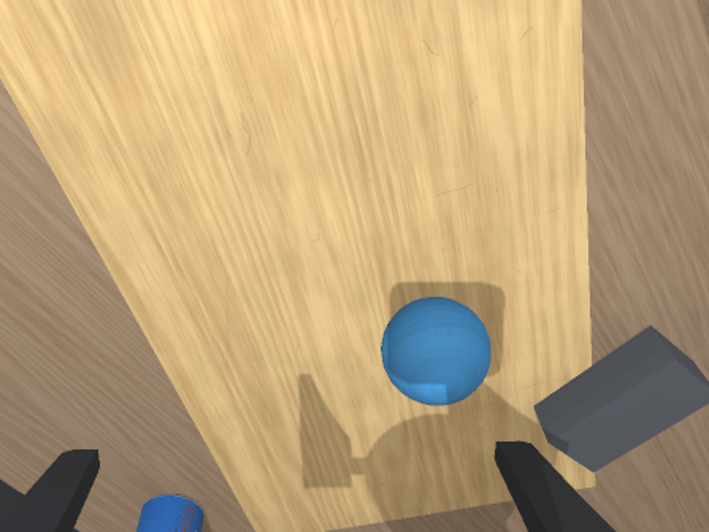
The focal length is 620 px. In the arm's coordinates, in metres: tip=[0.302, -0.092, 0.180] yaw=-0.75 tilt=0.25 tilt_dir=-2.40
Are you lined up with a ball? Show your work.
Ball: at (436, 351)
Going straight down, the gripper lands at: (301, 85)
Gap right in the picture ≈ 0.077 m
Gap up in the picture ≈ -0.132 m
Picture right, in the arm's axes = (cos(yaw), sin(yaw)) = (cos(-0.75), sin(-0.75)) = (0.732, -0.682)
Picture up, in the arm's axes = (-sin(yaw), cos(yaw)) = (0.682, 0.732)
Move = gap right × picture right + gap up × picture up = 0.077 × (0.732, -0.682) + (-0.132) × (0.682, 0.732) = (-0.034, -0.149) m
Target = tip + move = (0.302, -0.092) + (-0.034, -0.149) = (0.268, -0.241) m
Distance to move = √((-0.034)² + (-0.149)²) = 0.153 m
Lined up (within 0.02 m)? 0.153 ≥ 0.02, so no
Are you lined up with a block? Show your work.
Block: at (622, 400)
Going straight down, the gripper lands at: (301, 85)
Gap right in the picture ≈ 0.210 m
Gap up in the picture ≈ -0.196 m
Picture right, in the arm's axes = (cos(yaw), sin(yaw)) = (cos(-0.75), sin(-0.75)) = (0.732, -0.682)
Picture up, in the arm's axes = (-sin(yaw), cos(yaw)) = (0.682, 0.732)
Move = gap right × picture right + gap up × picture up = 0.210 × (0.732, -0.682) + (-0.196) × (0.682, 0.732) = (0.020, -0.287) m
Target = tip + move = (0.302, -0.092) + (0.020, -0.287) = (0.322, -0.379) m
Distance to move = √(0.020² + (-0.287)²) = 0.288 m
Lined up (within 0.02 m)? 0.288 ≥ 0.02, so no
